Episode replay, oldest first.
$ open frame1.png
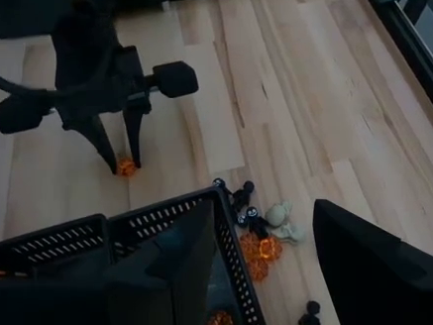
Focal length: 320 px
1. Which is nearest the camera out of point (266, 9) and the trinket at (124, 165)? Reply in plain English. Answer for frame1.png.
The trinket at (124, 165) is nearer the lens.
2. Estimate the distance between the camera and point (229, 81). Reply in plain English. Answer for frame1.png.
Close to 17.1 in.
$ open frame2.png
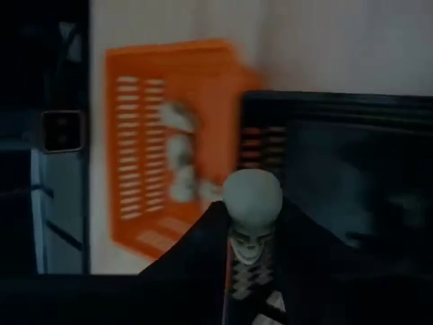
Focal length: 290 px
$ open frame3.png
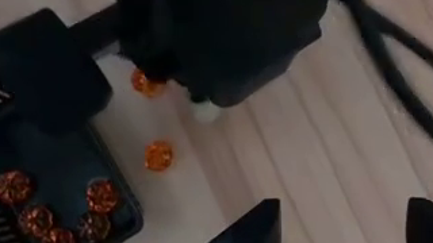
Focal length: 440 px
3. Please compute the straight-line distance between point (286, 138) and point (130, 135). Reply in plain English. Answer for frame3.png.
Around 4.7 in, point to point.
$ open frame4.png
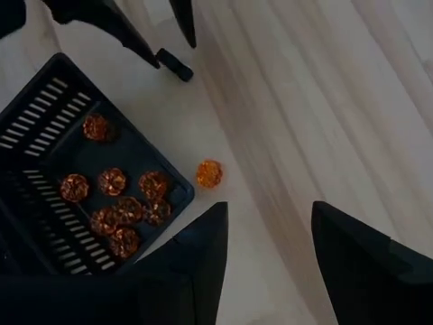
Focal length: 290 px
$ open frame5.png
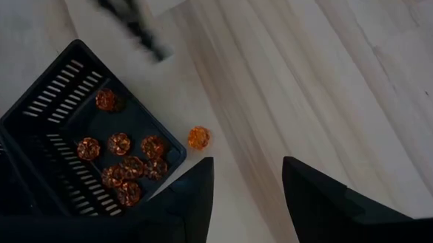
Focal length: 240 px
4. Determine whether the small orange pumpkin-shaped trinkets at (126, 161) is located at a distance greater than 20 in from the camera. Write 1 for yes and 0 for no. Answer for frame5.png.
0
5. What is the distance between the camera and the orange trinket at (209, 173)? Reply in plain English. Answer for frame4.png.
The camera is 9.3 in from the orange trinket at (209, 173).
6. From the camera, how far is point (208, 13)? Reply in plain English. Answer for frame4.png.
Somewhere near 10.5 in.
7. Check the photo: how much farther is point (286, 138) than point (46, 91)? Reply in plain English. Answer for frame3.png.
It's 4.4 in deeper.
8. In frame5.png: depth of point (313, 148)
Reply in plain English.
Maybe 8.8 in.
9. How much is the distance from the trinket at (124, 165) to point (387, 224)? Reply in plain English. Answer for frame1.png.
That's roughly 11.7 in.
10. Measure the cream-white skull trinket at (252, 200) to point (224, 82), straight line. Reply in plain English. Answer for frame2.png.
About 5.6 in apart.
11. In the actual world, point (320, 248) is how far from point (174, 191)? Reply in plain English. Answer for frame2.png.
They're about 7.2 in apart.
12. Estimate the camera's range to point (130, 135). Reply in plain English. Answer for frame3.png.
Approximately 13.8 in.
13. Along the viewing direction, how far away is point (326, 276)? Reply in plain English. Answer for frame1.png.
About 3.7 in from the camera.
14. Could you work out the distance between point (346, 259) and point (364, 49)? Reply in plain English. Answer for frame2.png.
Close to 5.7 in.
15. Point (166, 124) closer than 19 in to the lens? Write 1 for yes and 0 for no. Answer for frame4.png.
1
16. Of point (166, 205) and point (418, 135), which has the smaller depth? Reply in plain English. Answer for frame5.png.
Point (166, 205) is in front.
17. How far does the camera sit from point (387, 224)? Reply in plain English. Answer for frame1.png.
It's roughly 13.1 in from the lens.
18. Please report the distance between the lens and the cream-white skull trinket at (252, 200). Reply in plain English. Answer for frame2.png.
Looks like 3.7 in.
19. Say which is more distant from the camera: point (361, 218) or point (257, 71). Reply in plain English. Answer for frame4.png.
Point (257, 71) is deeper.
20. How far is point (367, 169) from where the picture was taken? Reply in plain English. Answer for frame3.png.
Roughly 12.5 in from the viewpoint.
